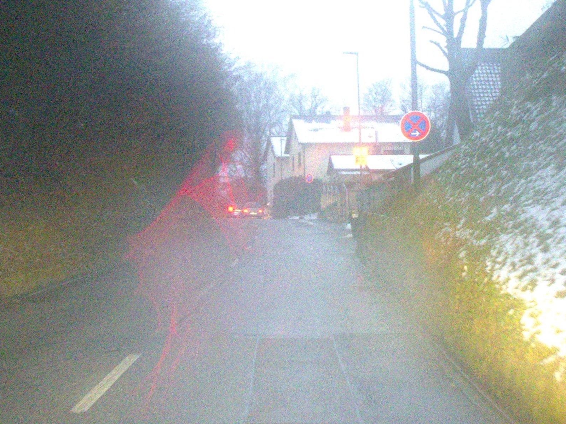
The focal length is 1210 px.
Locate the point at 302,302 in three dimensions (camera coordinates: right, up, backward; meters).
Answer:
(0.28, -1.31, -17.61)

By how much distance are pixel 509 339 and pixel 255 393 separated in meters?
1.99

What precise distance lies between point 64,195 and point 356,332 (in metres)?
17.4

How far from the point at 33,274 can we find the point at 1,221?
1639 mm

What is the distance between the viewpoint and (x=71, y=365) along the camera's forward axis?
36.6 feet

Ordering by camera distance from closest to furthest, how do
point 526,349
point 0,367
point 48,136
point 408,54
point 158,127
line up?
point 526,349, point 0,367, point 408,54, point 48,136, point 158,127

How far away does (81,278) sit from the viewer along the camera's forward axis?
23885 mm

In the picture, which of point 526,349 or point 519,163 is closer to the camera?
point 526,349

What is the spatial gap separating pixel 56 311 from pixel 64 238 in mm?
7372

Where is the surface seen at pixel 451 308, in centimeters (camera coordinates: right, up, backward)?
(172, -98, -1242)

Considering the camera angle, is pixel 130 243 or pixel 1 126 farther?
pixel 130 243

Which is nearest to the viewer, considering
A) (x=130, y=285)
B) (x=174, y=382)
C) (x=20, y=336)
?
(x=174, y=382)

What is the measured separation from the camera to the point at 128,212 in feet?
112

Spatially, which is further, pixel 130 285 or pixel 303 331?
pixel 130 285

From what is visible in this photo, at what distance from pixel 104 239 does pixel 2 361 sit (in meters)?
17.6

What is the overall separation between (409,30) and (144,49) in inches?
201

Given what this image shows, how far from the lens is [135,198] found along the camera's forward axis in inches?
1504

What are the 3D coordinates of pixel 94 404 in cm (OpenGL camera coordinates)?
(-140, -142, -897)

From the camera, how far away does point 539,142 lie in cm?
1405

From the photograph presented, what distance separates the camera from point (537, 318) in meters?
8.60

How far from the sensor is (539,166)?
12.9 m

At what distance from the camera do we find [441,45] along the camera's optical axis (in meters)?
23.3

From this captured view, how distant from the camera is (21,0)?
1965 centimetres
